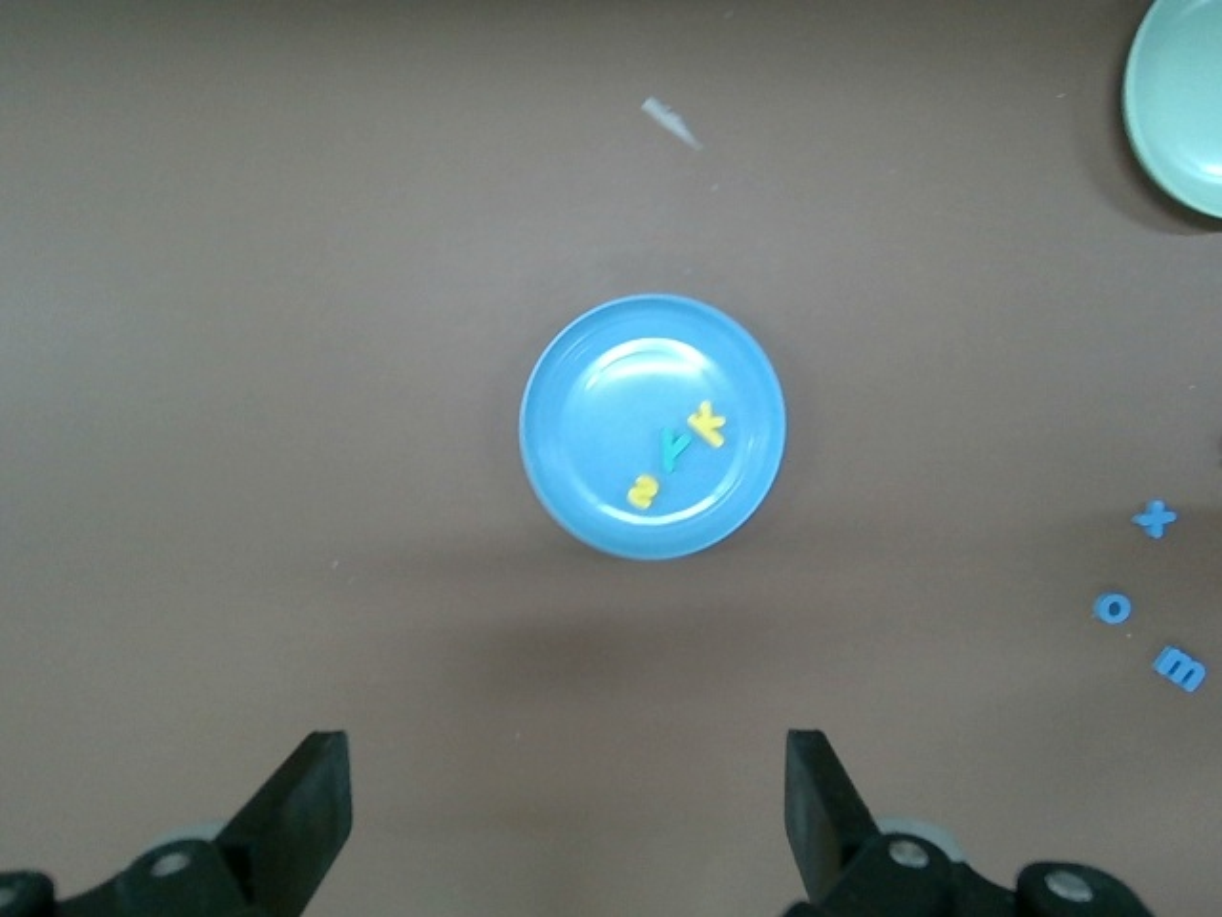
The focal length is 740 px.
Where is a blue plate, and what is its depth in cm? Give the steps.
Location: (573, 411)
Edge pixels: (520, 427), (785, 427)
Apparent size = 785 - 520 = 265 px
Physical size ≈ 19.8 cm
Distance from the camera = focal length · physical size / apparent size = 740 · 19.8 / 265 = 55.3 cm
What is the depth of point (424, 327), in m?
0.564
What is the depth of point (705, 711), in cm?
59.6
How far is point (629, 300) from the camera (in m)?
0.543
